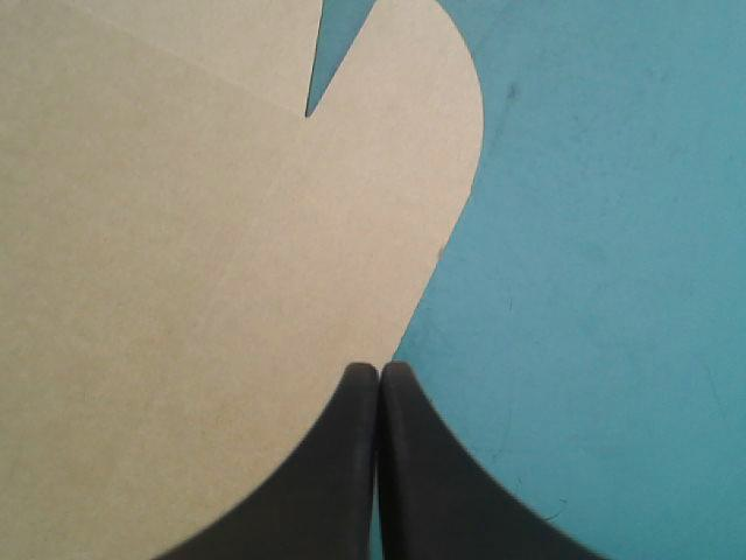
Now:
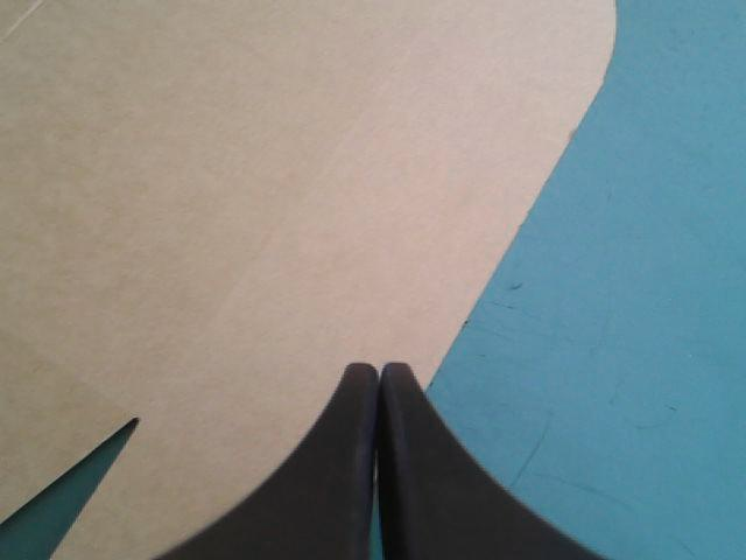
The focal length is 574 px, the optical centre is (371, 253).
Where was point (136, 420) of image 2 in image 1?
out of view
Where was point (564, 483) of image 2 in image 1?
out of view
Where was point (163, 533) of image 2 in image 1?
out of view
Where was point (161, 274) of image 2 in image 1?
[90, 441]
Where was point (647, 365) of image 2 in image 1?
[543, 471]
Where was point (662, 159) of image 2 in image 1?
[558, 265]
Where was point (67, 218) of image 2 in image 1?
out of view
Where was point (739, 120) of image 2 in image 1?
[632, 216]
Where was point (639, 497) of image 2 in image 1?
out of view
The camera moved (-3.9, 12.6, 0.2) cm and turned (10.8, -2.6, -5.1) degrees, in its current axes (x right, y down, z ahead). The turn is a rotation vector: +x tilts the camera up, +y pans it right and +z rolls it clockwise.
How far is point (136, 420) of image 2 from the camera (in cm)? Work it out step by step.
Match in image 1: out of view, so can't triangulate
Depth ≈ 25.7 cm
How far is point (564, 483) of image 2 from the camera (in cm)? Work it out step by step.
Match in image 1: out of view, so can't triangulate
Depth ≈ 25.7 cm
